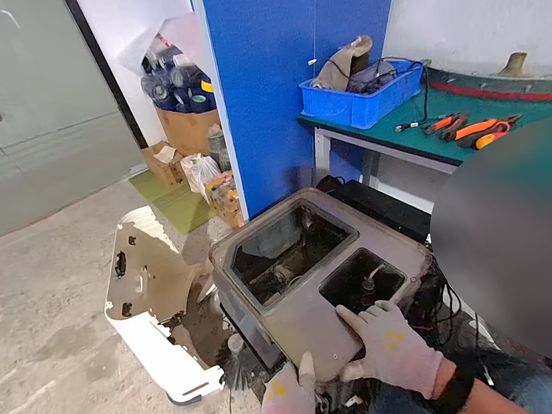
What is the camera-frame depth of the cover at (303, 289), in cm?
55.4
